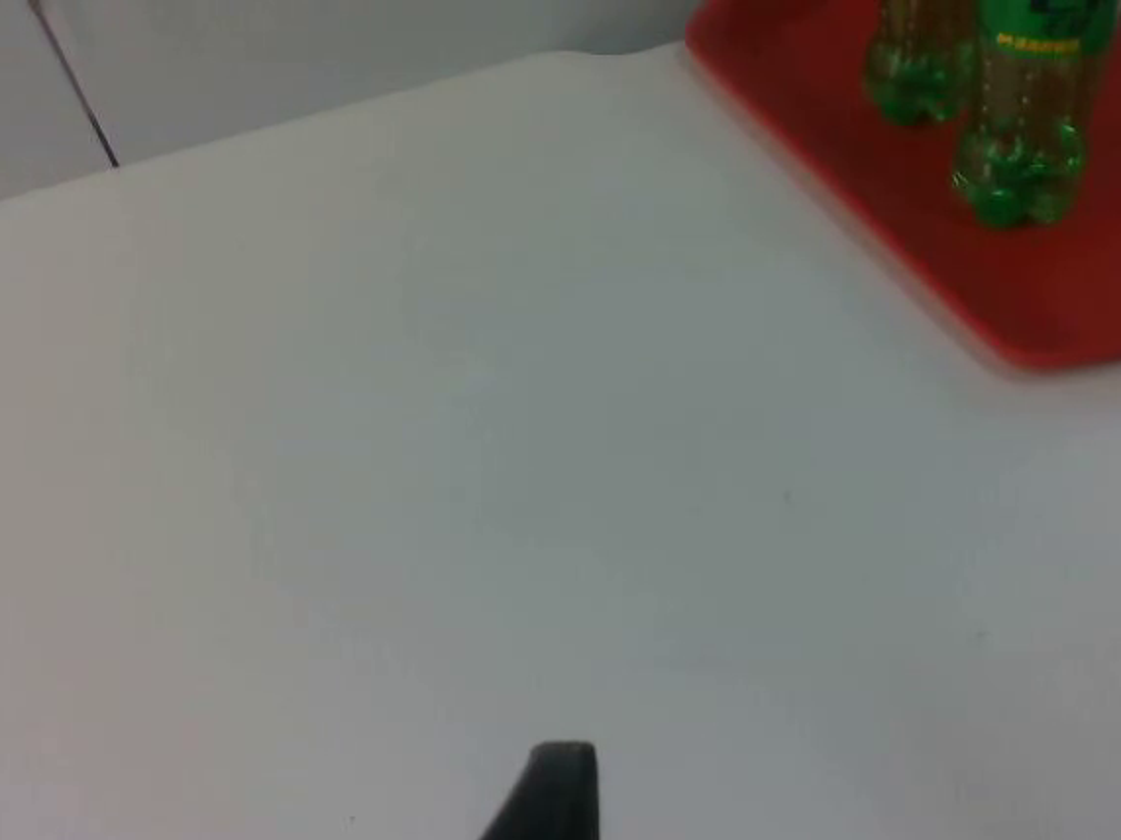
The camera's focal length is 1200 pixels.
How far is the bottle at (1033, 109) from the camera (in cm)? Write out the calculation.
Physical size ≈ 5.3 cm
Endpoints: (972, 99), (1087, 118)
Apparent size = √((1087 − 972)² + (118 − 99)²) = 117 px
Distance = focal length × physical size / apparent size = 1200 × 5.3 / 117 = 54.4 cm
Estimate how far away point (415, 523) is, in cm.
51.0
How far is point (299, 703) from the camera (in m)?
0.457
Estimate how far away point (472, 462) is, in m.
0.529
